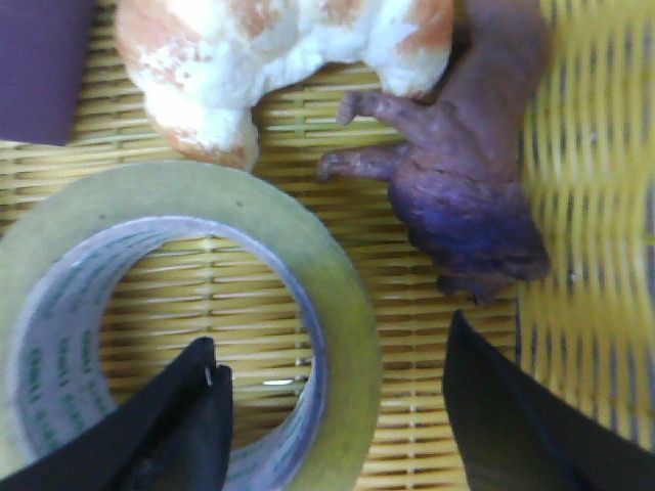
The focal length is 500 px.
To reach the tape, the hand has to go left.
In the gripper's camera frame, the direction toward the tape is up.
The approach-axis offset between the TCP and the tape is 22 millimetres.
